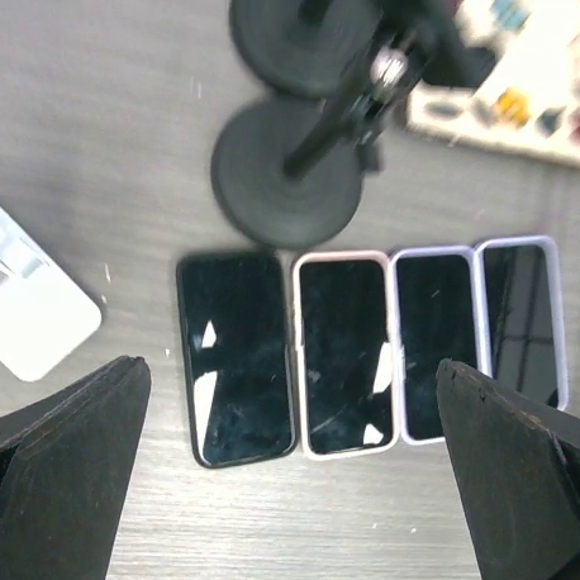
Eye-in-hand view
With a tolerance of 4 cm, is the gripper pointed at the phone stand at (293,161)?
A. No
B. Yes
A
